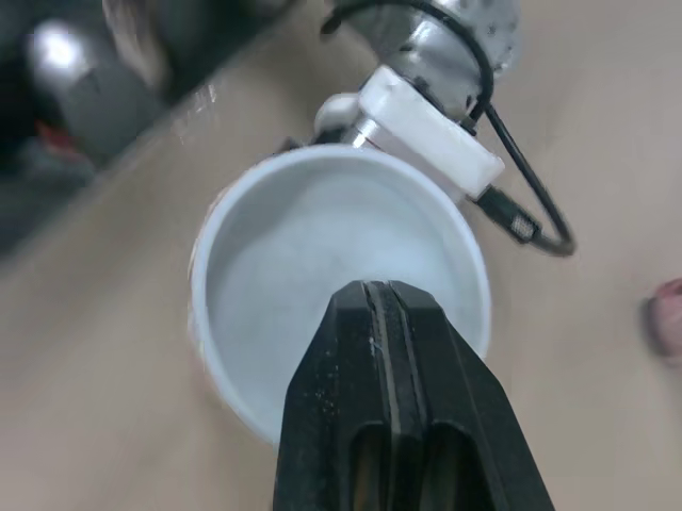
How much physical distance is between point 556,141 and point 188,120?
0.783 feet

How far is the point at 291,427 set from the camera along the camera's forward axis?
58 millimetres

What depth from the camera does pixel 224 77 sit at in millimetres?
222

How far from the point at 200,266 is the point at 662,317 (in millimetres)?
313

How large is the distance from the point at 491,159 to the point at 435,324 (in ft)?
0.241

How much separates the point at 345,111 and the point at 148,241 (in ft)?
0.359

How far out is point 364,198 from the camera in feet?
0.337

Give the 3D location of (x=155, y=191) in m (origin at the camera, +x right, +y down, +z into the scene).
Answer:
(-0.089, -0.031, 0.199)

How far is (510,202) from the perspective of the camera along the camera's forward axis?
142mm

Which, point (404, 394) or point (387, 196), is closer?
point (404, 394)

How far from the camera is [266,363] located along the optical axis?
92 mm

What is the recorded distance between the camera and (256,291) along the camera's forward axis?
0.097 meters

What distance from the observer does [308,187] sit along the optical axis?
0.317 ft

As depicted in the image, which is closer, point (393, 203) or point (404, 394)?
point (404, 394)

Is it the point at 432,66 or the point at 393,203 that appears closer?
the point at 393,203

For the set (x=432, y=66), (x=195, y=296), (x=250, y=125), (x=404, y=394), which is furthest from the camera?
(x=250, y=125)

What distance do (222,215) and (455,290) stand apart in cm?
5.8

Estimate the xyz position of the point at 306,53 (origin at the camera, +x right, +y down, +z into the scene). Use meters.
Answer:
(-0.020, -0.115, 0.238)

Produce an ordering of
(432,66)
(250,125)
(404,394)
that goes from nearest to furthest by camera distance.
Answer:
(404,394)
(432,66)
(250,125)

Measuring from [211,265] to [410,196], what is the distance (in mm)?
49

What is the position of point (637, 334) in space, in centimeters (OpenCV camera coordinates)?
(20.3, 5.5, 28.2)

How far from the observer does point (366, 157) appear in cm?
9.7

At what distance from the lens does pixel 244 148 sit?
21.7cm
